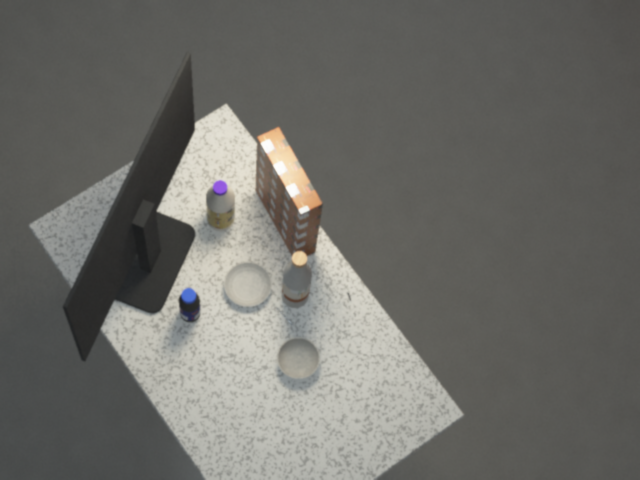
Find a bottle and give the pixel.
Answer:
(296, 281)

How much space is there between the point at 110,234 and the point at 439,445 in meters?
1.354

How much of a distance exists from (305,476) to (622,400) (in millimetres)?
1179

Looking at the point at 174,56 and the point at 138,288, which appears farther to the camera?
the point at 174,56

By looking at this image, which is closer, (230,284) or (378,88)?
(230,284)

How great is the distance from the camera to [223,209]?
3.040m

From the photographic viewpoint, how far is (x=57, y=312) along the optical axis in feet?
12.483

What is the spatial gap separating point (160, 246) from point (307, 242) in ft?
1.073

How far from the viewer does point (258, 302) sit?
10.116 ft

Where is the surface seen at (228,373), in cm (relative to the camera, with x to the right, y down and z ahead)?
(-19.4, 28.3, 304.1)

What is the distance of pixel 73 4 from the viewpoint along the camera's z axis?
4.137 m

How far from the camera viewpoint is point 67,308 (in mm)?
2607

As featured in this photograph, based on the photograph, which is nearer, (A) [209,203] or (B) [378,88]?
(A) [209,203]

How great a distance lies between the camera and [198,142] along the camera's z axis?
3229 mm

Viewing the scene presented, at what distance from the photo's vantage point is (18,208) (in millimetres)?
3904

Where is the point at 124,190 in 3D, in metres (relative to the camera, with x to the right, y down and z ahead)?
(-0.366, -0.093, 2.692)

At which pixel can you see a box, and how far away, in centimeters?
[287,193], 290.5 centimeters

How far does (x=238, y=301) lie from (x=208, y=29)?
128.8 cm

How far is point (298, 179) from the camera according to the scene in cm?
290.4
